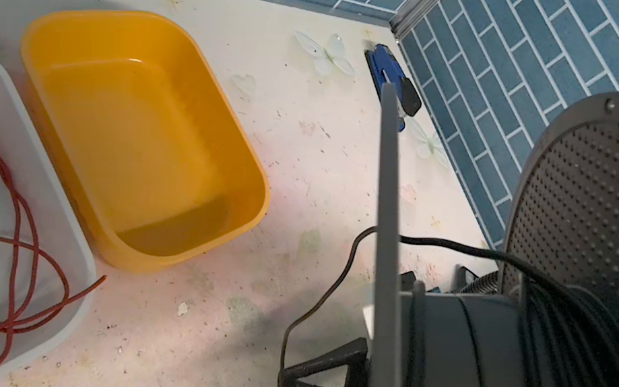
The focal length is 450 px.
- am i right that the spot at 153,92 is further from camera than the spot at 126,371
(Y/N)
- Y
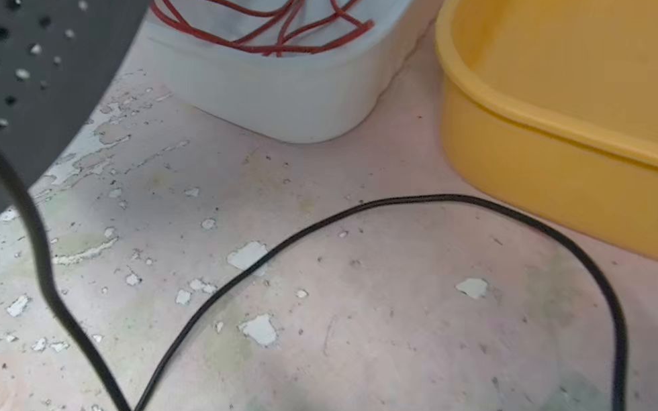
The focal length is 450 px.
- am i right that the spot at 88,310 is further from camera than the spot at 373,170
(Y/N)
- N
